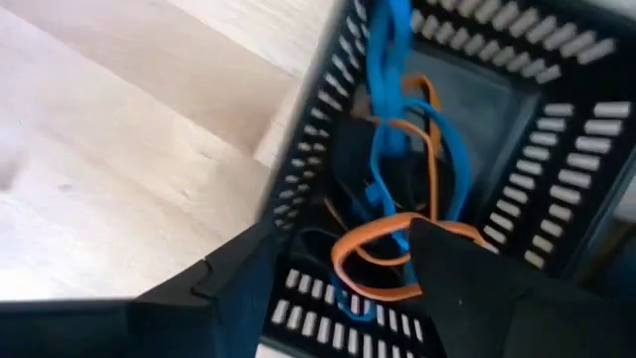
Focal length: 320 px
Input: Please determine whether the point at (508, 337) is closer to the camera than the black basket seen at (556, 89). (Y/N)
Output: Y.
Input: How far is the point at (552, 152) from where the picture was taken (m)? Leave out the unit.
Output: 0.137
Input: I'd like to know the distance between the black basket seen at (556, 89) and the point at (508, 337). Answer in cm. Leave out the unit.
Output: 12.7
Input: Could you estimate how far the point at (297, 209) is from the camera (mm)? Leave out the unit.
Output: 154
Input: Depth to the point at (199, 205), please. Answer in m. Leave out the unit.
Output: 0.179
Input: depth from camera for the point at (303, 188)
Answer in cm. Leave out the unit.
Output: 14.7
